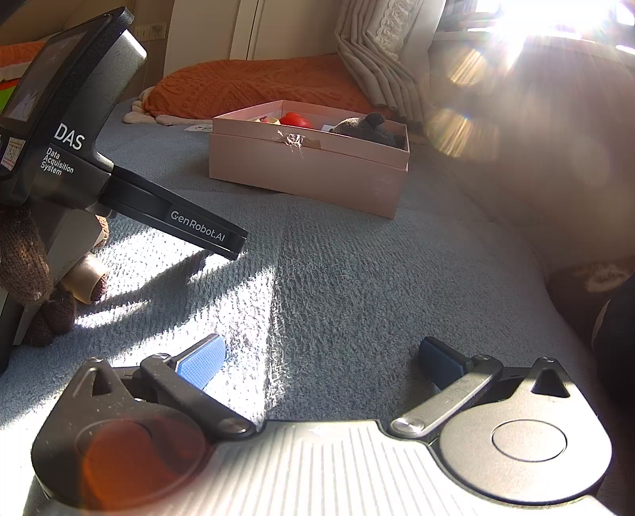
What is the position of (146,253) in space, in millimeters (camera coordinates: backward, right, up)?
(-171, -116, 10)

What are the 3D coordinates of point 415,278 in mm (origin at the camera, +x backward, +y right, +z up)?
(-195, 64, -6)

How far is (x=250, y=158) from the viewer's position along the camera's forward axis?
266 mm

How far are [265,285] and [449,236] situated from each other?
0.178m

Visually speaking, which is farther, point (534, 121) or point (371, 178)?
point (534, 121)

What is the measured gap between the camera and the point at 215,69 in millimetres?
646

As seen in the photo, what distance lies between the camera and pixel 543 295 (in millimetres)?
203

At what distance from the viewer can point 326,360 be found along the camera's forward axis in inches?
5.32

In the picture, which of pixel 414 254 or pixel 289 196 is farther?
pixel 289 196

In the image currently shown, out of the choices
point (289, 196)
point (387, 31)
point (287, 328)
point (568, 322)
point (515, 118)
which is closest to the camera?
point (287, 328)

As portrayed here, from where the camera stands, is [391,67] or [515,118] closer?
[515,118]

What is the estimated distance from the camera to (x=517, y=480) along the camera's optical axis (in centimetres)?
3.4

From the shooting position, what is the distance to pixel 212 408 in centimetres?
6.1

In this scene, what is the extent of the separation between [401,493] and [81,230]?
0.562 feet

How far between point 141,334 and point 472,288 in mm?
212

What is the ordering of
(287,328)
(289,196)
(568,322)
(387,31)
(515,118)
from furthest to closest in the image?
(387,31) > (515,118) > (289,196) > (568,322) > (287,328)

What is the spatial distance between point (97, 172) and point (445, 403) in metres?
0.150

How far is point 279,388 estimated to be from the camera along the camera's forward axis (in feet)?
0.392

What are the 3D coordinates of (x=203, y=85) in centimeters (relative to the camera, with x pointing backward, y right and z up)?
(-53.2, -26.4, 41.4)

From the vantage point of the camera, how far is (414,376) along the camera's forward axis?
0.430 ft

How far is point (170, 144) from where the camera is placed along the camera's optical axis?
14.45 inches

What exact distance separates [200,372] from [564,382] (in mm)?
126

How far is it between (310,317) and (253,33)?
3.107 ft
